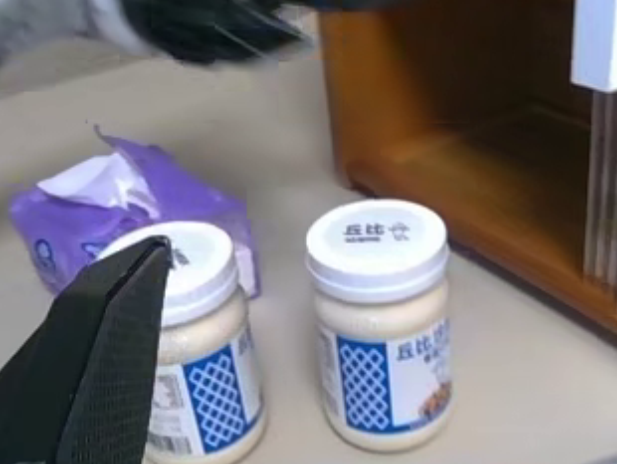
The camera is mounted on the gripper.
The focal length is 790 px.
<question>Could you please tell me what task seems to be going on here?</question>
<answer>The gripper seems to be picking up or placing a jar with a white lid on the table.</answer>
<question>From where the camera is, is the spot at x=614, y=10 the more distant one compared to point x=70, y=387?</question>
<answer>Yes.</answer>
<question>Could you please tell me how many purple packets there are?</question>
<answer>One purple packet.</answer>
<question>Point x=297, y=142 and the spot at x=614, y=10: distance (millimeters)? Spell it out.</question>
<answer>Three hundred twenty-four millimetres.</answer>
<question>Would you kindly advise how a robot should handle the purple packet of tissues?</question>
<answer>Grip it gently, without crushing it.</answer>
